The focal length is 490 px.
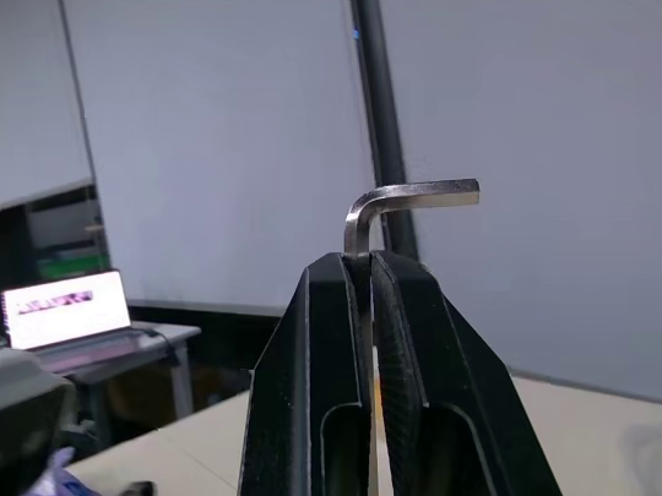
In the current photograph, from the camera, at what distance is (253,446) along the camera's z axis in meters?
0.059

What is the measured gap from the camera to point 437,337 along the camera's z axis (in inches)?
2.73

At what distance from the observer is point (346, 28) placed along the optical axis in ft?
3.303

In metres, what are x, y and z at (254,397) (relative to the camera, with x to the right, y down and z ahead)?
(-0.010, 0.020, 0.064)

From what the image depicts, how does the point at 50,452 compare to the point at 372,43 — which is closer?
the point at 50,452

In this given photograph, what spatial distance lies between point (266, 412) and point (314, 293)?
0.068ft

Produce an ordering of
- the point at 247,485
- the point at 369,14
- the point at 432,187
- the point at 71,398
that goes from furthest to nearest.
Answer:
the point at 369,14 → the point at 71,398 → the point at 432,187 → the point at 247,485

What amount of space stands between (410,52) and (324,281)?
911 mm

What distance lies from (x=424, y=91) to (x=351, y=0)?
27.1 cm

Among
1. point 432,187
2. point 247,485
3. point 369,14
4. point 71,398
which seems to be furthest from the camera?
point 369,14

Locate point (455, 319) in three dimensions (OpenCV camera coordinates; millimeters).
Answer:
(18, 11, 73)

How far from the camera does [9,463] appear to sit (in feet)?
0.483

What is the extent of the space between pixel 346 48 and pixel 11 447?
1002 millimetres

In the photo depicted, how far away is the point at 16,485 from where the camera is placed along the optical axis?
0.508 feet

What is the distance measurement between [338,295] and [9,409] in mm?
124

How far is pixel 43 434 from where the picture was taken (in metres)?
0.157

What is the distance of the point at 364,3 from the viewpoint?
3.111 ft

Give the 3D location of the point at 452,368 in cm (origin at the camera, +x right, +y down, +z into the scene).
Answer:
(1.6, 1.6, 6.5)

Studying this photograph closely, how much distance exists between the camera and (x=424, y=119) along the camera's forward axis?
901 mm

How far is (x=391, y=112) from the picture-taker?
3.155ft

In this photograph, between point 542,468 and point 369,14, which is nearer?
point 542,468
